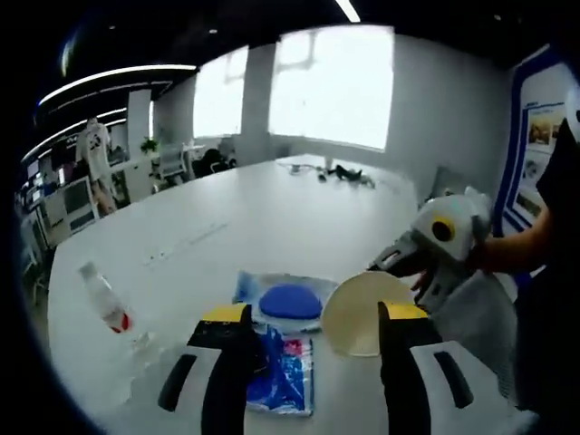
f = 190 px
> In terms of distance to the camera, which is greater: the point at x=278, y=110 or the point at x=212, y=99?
point at x=212, y=99
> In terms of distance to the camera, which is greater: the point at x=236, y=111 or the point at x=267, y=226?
point at x=236, y=111
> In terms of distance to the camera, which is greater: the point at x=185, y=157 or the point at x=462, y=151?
point at x=185, y=157
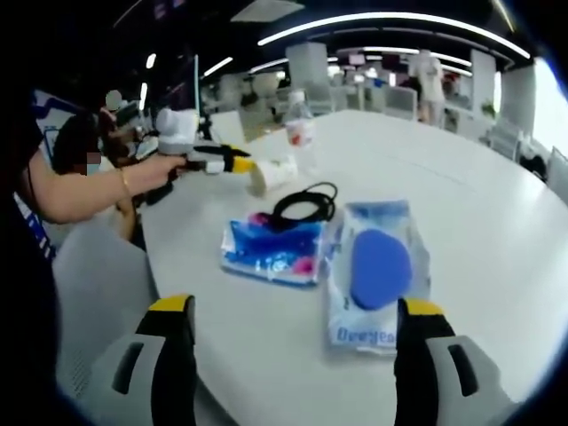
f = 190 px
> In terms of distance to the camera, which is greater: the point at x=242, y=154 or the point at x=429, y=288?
point at x=242, y=154
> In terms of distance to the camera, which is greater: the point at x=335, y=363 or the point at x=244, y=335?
point at x=244, y=335
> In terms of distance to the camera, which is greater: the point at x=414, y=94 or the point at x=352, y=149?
point at x=414, y=94
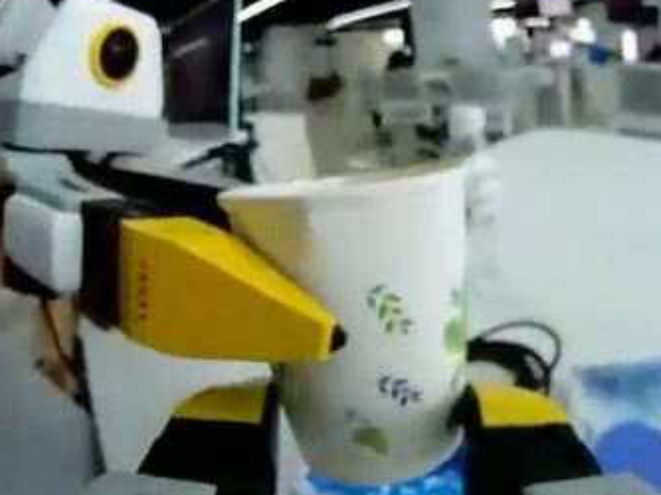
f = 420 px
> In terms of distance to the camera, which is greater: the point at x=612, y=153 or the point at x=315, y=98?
point at x=315, y=98
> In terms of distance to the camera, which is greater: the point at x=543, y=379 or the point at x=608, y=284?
point at x=608, y=284
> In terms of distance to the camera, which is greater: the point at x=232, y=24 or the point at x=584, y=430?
point at x=232, y=24
